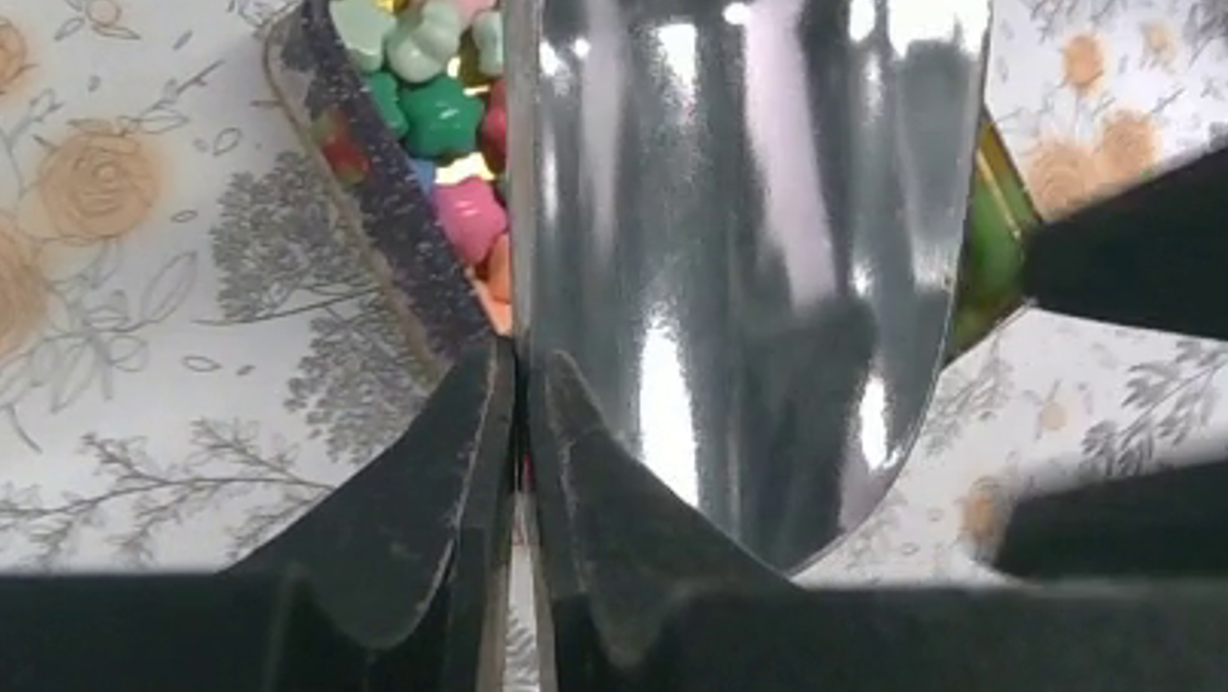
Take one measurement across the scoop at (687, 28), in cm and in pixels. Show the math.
True size: about 5.6 cm
Endpoints: (510, 28), (985, 28)
Apparent size = 985 - 510 = 475 px
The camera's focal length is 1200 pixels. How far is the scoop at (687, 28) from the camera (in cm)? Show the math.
Depth = focal length * true size / apparent size = 1200 * 5.6 / 475 = 14.1 cm
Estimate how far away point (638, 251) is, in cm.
14.1
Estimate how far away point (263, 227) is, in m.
0.310
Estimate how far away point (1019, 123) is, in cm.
42.9
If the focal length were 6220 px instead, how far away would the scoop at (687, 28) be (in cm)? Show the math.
Depth = focal length * true size / apparent size = 6220 * 5.6 / 475 = 73.3 cm
